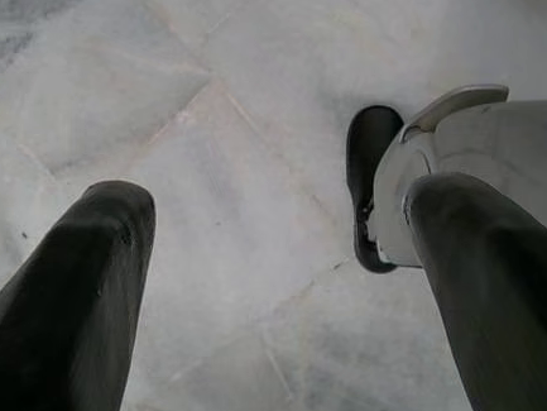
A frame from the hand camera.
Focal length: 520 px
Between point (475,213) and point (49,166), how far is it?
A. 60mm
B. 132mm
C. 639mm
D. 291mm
C.
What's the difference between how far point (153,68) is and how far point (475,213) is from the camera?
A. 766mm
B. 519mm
B.
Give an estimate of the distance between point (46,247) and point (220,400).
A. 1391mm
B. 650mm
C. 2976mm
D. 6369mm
B.
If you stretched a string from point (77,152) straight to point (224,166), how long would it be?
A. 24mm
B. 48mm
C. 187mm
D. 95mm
C.
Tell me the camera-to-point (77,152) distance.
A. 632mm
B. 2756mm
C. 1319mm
A.
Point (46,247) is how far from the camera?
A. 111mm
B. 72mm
B.
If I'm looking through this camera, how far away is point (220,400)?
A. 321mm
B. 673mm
B.
